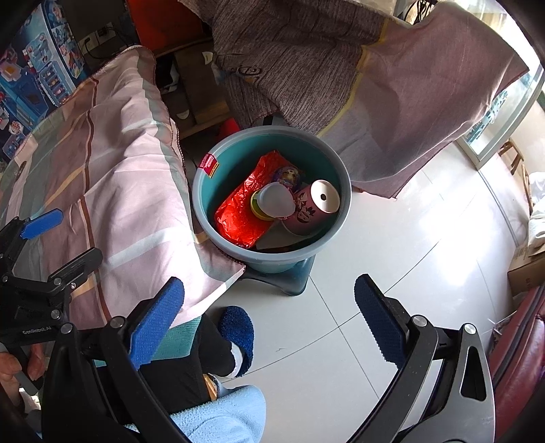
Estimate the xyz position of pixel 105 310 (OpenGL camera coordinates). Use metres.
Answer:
(-0.180, -0.099, -0.160)

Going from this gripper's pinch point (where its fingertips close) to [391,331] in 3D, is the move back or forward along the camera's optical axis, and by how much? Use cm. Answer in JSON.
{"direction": "back", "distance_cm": 6.3}

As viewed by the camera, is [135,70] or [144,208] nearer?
[144,208]

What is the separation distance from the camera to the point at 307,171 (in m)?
0.39

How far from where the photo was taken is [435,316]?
57.4 cm

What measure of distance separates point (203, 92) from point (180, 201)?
0.56 m

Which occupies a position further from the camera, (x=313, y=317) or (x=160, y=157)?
(x=313, y=317)

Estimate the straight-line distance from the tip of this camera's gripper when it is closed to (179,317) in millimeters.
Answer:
105

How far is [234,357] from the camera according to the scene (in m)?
0.47

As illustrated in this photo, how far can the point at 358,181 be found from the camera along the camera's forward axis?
49.4 centimetres

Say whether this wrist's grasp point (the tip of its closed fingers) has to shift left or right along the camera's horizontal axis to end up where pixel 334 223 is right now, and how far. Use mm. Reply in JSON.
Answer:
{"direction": "right", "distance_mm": 85}

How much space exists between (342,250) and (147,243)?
0.63 meters

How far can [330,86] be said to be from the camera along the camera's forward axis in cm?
33.4

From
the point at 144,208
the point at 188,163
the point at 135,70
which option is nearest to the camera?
the point at 144,208

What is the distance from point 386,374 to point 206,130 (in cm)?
120.1

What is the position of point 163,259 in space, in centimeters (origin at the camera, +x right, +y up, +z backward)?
(-10.5, -3.9, -18.6)

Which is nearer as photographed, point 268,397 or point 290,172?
point 290,172

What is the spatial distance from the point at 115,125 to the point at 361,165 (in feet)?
1.73

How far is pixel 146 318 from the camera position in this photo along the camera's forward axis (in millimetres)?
69

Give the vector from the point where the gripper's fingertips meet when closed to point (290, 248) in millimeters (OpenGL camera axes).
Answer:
(34, -13, -227)

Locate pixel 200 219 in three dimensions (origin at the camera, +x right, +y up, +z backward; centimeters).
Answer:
(-9.2, 0.0, -26.9)

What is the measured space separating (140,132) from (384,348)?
0.34 m

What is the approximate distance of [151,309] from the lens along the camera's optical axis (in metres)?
0.07

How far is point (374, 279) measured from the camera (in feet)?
2.13

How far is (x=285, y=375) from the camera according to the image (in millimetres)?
527

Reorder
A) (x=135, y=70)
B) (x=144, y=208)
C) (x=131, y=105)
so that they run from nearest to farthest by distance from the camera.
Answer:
1. (x=144, y=208)
2. (x=131, y=105)
3. (x=135, y=70)

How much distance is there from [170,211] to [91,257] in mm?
114
